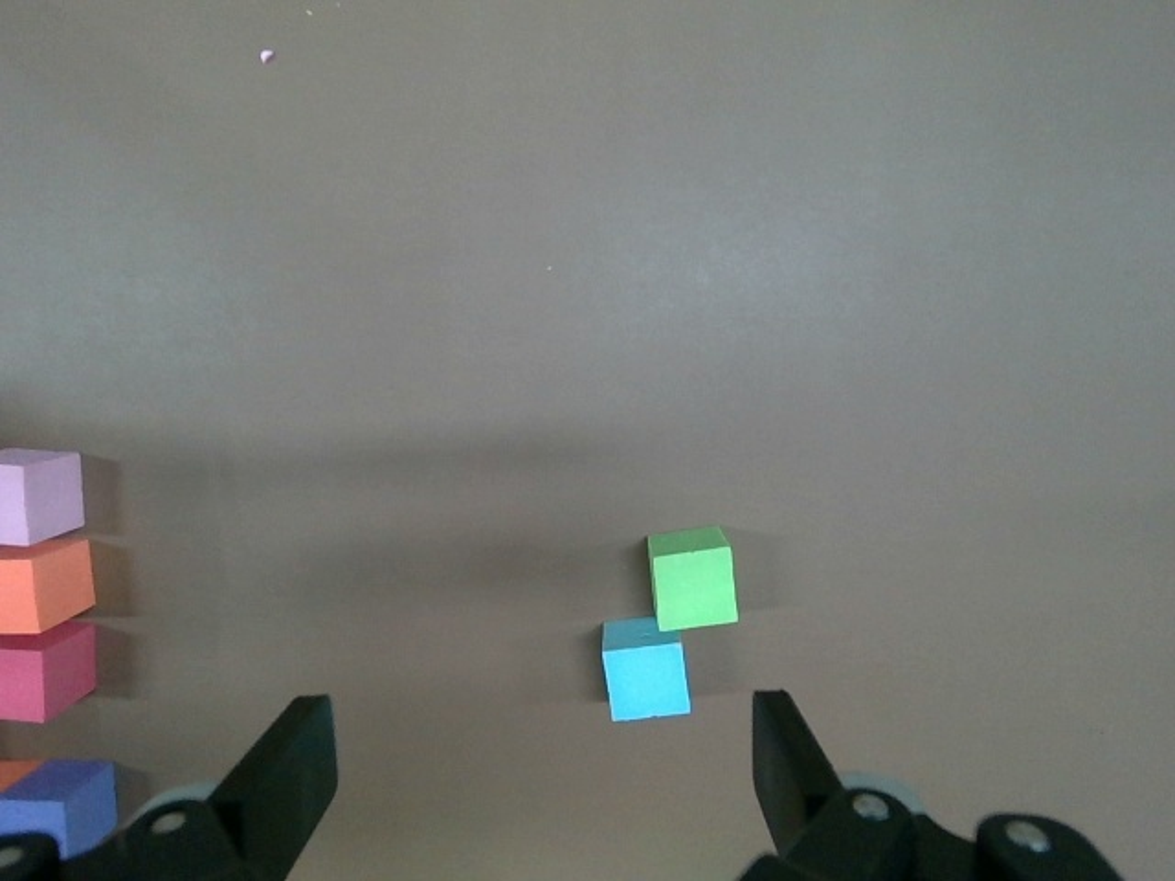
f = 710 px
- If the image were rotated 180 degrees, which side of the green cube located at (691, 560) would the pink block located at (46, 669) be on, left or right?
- Right
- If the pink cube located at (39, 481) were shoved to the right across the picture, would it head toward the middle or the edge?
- The middle
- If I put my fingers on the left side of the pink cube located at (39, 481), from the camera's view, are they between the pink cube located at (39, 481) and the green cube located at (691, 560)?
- No
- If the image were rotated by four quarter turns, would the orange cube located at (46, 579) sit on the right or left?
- Left
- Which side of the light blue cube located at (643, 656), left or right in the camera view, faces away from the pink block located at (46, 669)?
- Right
